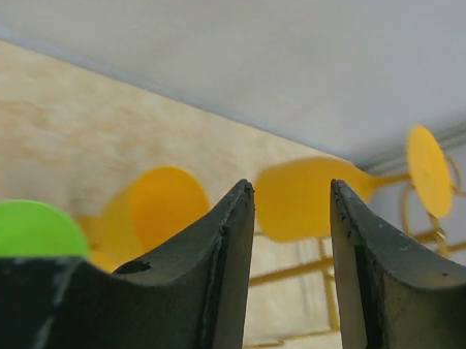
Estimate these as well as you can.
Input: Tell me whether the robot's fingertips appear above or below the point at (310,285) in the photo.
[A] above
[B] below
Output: [A]
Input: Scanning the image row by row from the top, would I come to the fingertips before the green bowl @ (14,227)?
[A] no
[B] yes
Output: [B]
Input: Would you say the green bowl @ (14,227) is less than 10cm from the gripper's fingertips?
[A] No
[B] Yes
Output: [A]
